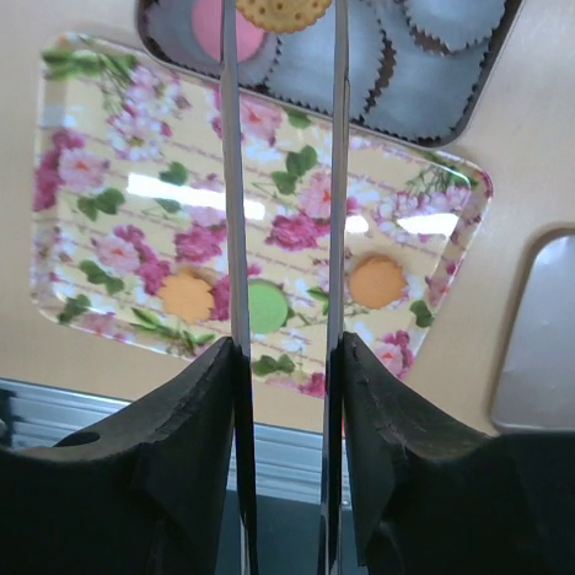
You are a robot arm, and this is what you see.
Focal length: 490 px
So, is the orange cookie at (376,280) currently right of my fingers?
Yes.
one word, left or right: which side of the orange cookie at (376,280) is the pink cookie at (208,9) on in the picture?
Left.
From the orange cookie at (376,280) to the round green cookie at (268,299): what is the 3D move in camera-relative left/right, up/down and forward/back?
7.6 cm left / 1.3 cm down / 2.0 cm forward.
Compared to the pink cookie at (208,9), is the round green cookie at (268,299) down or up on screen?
Down.
